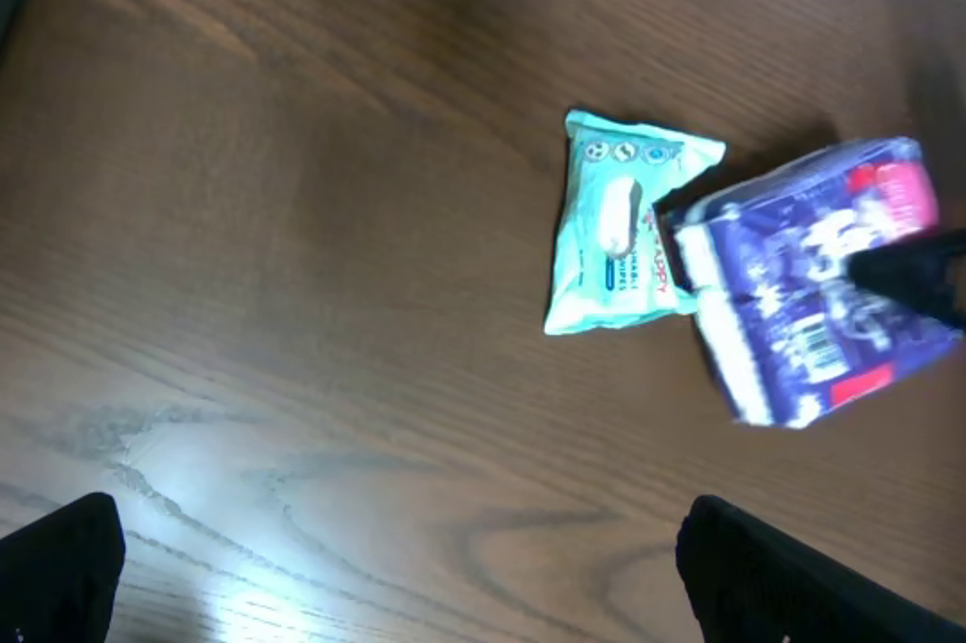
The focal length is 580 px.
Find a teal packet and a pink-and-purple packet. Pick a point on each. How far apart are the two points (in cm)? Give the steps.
Teal packet: pixel (637, 160), depth: about 33.7 cm
Pink-and-purple packet: pixel (816, 341), depth: about 31.1 cm
Difference across the image: about 13.6 cm
Depth difference = 33.7 - 31.1 = 2.6 cm
Total distance = sqrt(difference across the image^2 + depth difference^2) = sqrt(13.6^2 + 2.6^2) = 13.8 cm
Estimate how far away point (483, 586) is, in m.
0.342
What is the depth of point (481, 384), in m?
0.338
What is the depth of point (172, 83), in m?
0.303
